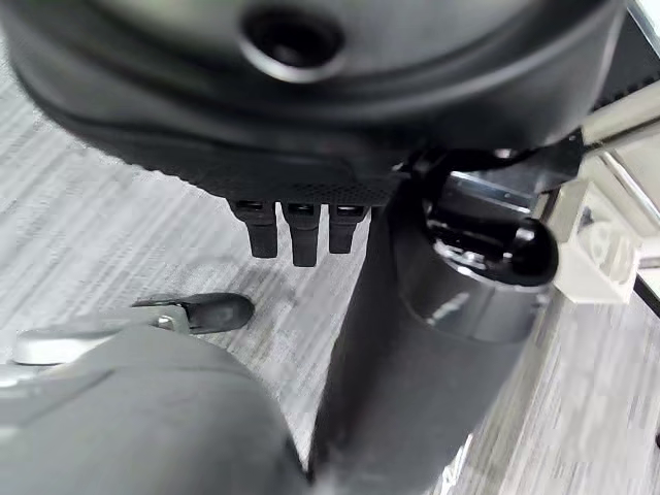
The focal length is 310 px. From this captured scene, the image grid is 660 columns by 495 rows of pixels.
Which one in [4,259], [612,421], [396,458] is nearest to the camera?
[396,458]

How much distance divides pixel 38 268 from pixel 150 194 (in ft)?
0.69

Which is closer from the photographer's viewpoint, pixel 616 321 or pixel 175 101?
pixel 175 101

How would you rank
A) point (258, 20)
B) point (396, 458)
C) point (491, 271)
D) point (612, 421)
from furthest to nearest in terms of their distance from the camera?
point (612, 421) → point (396, 458) → point (491, 271) → point (258, 20)

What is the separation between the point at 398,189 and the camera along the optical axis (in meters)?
0.07

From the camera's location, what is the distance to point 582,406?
95.1 centimetres

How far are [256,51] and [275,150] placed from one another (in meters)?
0.02

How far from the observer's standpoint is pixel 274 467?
137 mm

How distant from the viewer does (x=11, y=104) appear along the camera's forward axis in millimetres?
515

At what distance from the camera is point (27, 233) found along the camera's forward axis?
513 millimetres

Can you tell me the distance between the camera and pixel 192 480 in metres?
0.11

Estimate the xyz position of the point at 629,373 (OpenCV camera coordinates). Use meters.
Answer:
(0.993, 0.400, 1.086)

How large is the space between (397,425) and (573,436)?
46.12 inches

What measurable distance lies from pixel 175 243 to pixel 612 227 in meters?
1.09

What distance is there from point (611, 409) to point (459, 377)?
135.2cm

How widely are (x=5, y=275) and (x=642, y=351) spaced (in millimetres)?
1782

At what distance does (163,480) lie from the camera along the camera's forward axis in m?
0.11

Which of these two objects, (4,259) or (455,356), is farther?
(4,259)

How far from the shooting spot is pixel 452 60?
0.04m

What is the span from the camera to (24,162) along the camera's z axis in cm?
51.8

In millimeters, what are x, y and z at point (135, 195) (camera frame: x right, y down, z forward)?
(-385, -117, 575)

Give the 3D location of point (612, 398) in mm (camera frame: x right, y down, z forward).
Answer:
(880, 460, 1028)
